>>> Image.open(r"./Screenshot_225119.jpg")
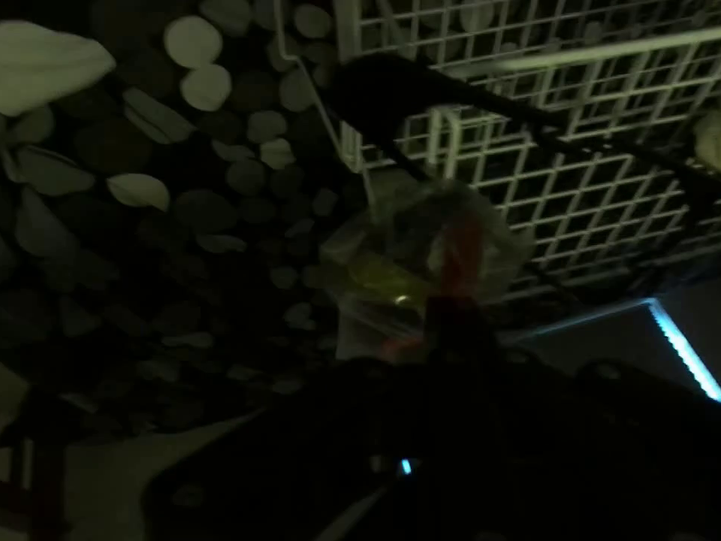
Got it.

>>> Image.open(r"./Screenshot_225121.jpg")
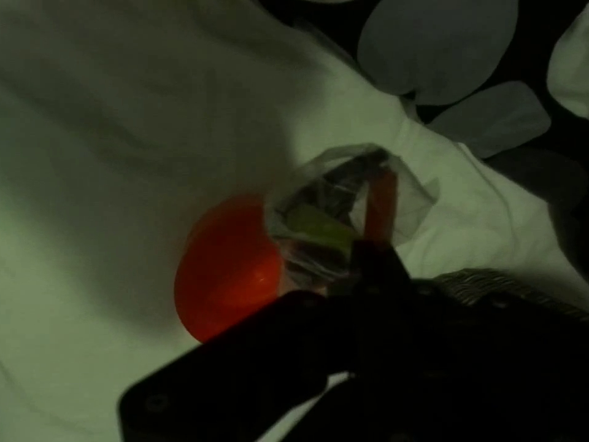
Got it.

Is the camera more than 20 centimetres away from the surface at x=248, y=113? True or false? true
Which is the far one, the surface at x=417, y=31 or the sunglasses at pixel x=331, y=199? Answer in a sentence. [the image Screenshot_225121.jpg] That's the surface at x=417, y=31.
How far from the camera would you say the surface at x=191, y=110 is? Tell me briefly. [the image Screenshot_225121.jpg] 30.4 centimetres.
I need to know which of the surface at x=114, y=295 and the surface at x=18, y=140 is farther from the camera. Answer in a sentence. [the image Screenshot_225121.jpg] The surface at x=114, y=295 is further.
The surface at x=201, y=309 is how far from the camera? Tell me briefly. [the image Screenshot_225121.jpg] Around 30.7 centimetres.
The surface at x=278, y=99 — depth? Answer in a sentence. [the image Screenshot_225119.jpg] I'd say 67.8 centimetres.
